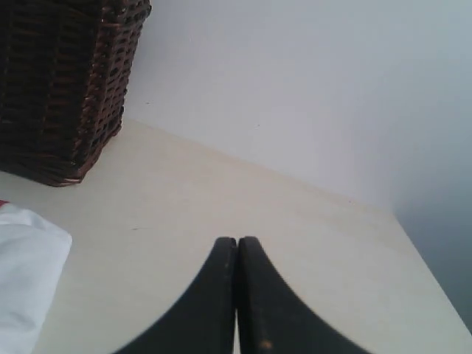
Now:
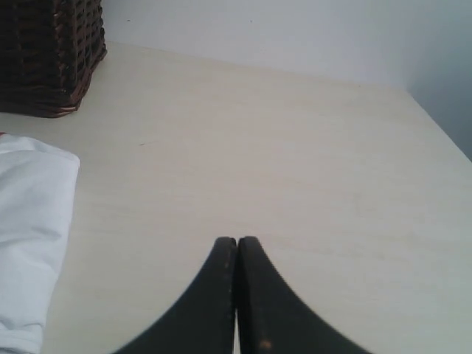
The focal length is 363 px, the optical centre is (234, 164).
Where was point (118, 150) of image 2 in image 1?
[111, 233]
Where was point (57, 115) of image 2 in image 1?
[60, 185]
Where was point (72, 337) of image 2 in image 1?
out of view
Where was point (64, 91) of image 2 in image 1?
[73, 163]
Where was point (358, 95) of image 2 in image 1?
[349, 210]
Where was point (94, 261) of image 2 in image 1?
out of view
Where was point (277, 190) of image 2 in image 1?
hidden
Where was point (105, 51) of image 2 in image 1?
[119, 127]
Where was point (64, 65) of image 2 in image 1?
[80, 141]
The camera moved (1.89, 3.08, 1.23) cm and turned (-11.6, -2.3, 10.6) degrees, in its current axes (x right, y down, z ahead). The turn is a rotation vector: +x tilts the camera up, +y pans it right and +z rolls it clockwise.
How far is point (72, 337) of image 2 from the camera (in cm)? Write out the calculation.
Match in image 1: out of view, so can't triangulate
Estimated depth ≈ 24.5 cm
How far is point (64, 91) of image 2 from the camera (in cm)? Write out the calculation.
Match in image 1: (73, 163)
Lens distortion: small
With the camera's turn undone = (73, 163) rotated by (11.6, 2.3, -10.6) degrees = (84, 118)
Parallax in y = 118 − 91 = 27 px
Pixels from centre = 118 − 164 = -46 px
Depth = (focal length × move down − pixels from centre × move ahead) / parallax = (363 × 3.08 − (-46) × 1.23) / 27 = (1118.04 − (-56.58)) / 27 = 1174.62 / 27 = 43.5 cm
